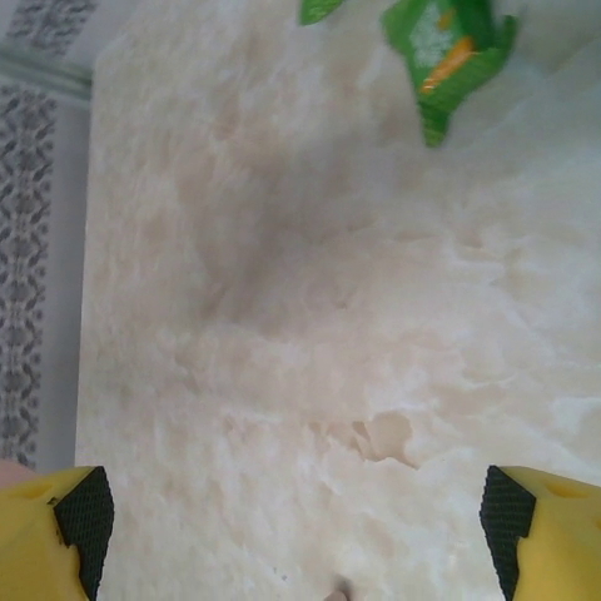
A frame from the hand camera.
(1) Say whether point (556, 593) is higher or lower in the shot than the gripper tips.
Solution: lower
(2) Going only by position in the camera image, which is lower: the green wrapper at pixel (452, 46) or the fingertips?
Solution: the fingertips
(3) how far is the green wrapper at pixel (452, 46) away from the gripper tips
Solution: around 0.203 m
